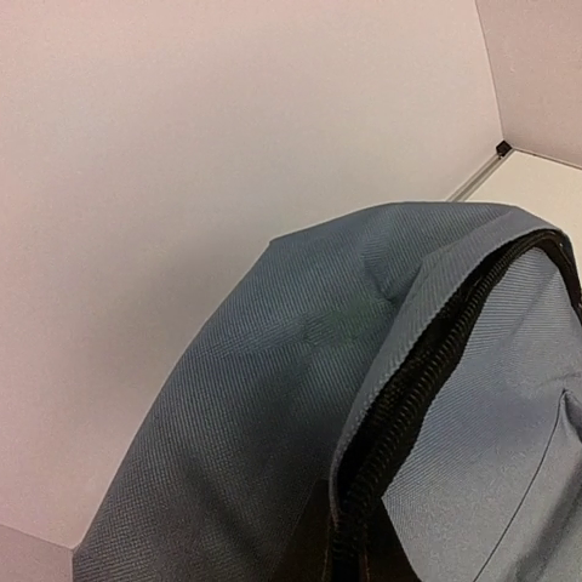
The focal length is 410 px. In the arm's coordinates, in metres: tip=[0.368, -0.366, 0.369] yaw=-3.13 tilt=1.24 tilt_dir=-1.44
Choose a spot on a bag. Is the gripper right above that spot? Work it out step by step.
Bag: at (375, 417)
Spot straight below the gripper: (411, 537)
Gap right in the picture ≈ 0.010 m (as if seen from straight overhead; perspective puts the point's pixel left of the landing spot)
Gap up in the picture ≈ 0.014 m
Picture right, in the arm's axes = (cos(yaw), sin(yaw)) = (cos(-3.13), sin(-3.13)) = (-1.000, -0.012)
Picture up, in the arm's axes = (-sin(yaw), cos(yaw)) = (0.012, -1.000)
Move = gap right * picture right + gap up * picture up = 0.010 * (-1.000, -0.012) + 0.014 * (0.012, -1.000) = (-0.010, -0.014) m
Goal = tip + move = (0.368, -0.366) + (-0.010, -0.014) = (0.358, -0.380) m
Distance to move = sqrt((-0.010)^2 + (-0.014)^2) = 0.017 m
Lined up (within 0.02 m)? 0.017 < 0.02, so yes
